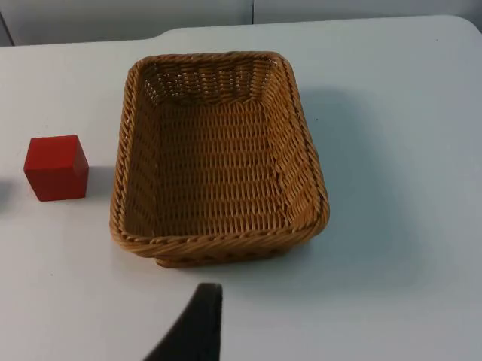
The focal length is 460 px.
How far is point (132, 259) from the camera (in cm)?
46.3
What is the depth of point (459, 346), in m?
0.40
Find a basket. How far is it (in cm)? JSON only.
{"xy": [215, 154], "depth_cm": 55.6}
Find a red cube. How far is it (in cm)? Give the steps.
Pixel: (56, 168)
Endpoints: (54, 137), (58, 200)
Size in the image = sqrt((58 - 54)^2 + (200 - 137)^2) = 63 px
True size: about 6.9 cm
Depth = focal length * true size / size in the image = 460 * 6.9 / 63 = 50.4 cm
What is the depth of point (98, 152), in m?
0.56
